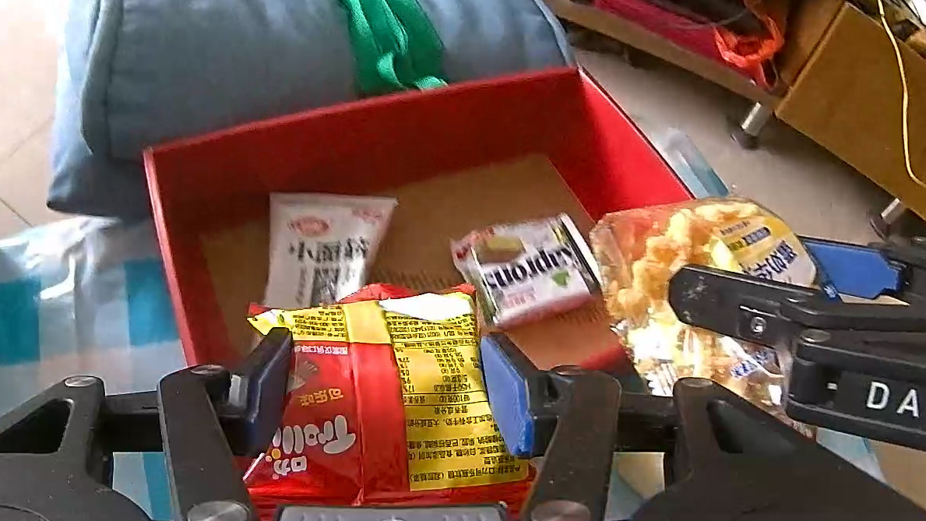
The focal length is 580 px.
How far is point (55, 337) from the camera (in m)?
0.276
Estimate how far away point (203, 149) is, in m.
0.293
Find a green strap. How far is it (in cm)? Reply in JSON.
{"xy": [396, 44], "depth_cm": 37.5}
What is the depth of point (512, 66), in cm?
40.7
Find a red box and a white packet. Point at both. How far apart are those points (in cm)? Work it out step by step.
Red box: at (370, 146), depth: about 34.2 cm
White packet: at (322, 237), depth: about 31.4 cm
Difference across the image: about 5.8 cm
Depth difference = 34.2 - 31.4 = 2.8 cm
Straight-line distance = sqrt(difference across the image^2 + depth difference^2) = sqrt(5.8^2 + 2.8^2) = 6.4 cm
